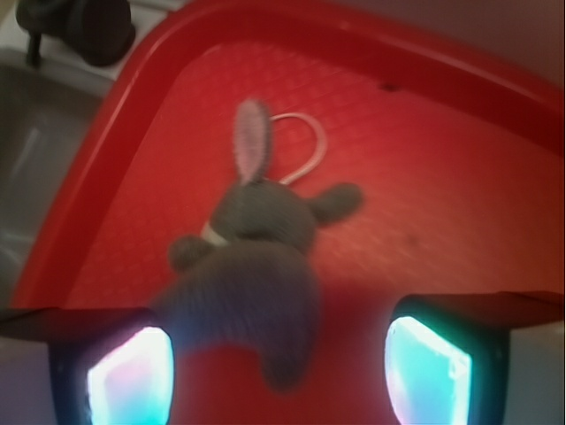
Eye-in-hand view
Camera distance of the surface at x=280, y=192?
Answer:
approx. 9.6 cm
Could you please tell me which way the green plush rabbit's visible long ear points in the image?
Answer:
The plush rabbit is actually grey, and its visible long ear points towards the top of the image.
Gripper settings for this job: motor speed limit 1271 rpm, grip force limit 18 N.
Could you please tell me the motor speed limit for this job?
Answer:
The motor speed limit for this job is 1271 rpm.
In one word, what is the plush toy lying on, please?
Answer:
Tray
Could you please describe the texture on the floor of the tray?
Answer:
The floor of the tray has a fine, repeating raised pattern.
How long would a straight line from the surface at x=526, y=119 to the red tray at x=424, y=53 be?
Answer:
approx. 5.0 cm
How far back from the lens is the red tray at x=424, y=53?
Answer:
approx. 11.2 cm
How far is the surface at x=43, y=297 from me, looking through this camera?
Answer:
approx. 12.6 cm
